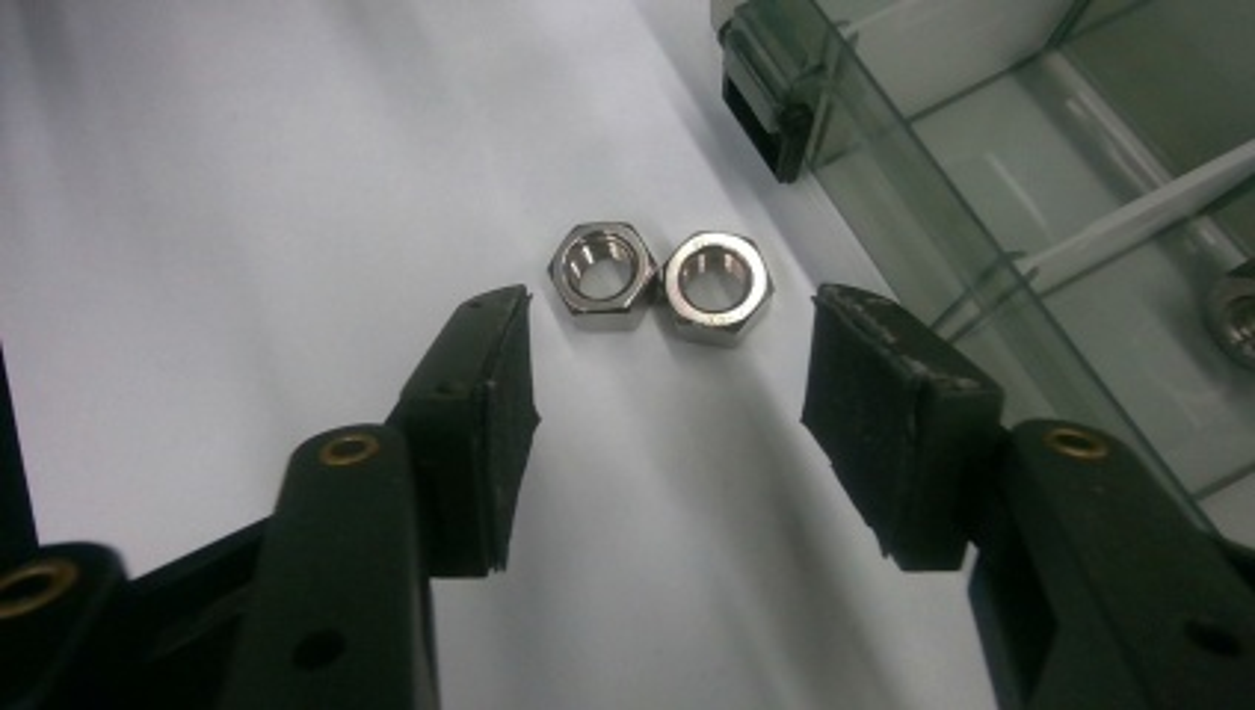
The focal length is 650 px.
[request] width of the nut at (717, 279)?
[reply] 2.1 centimeters
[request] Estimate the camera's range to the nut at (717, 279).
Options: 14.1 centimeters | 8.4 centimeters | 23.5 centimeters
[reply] 14.1 centimeters
